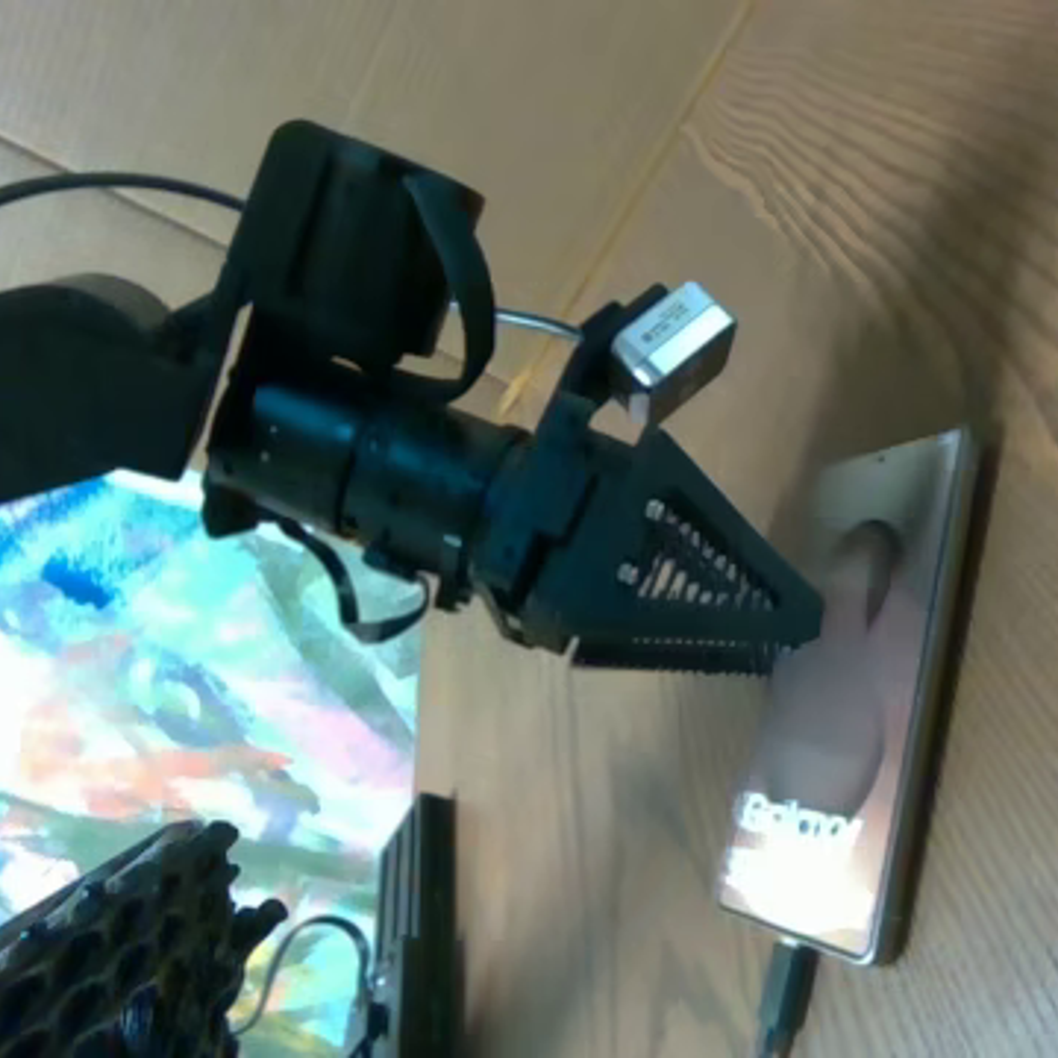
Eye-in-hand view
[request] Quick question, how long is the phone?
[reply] About 15.9 centimeters
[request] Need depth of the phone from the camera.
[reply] About 28.4 centimeters
